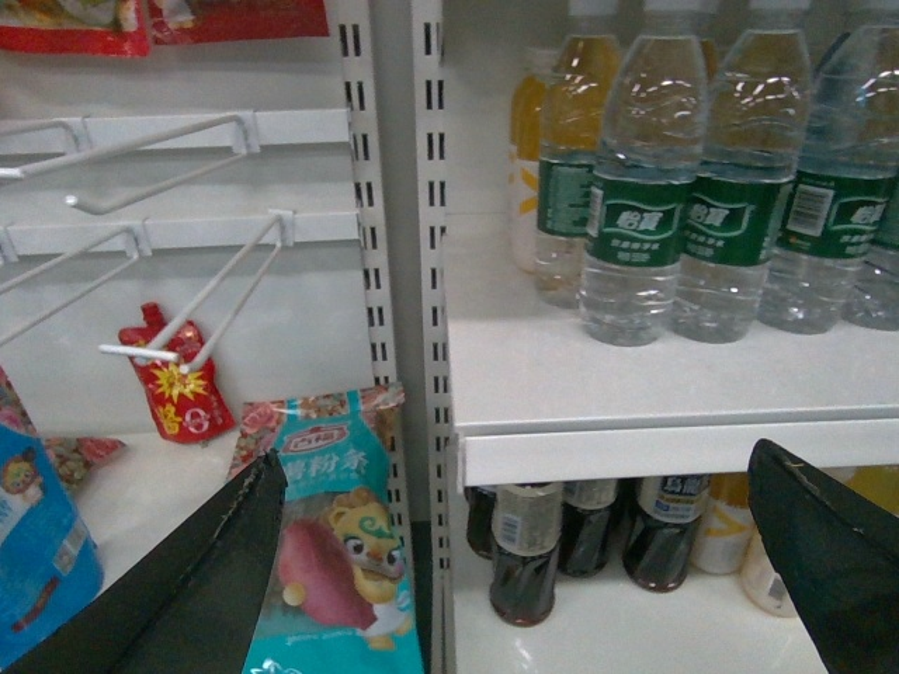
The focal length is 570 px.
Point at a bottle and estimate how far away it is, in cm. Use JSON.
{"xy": [760, 91], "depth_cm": 33.3}
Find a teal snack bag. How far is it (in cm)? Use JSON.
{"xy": [339, 614], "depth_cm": 44.4}
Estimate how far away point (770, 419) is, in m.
0.34
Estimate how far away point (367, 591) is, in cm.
46.4
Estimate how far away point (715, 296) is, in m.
0.39
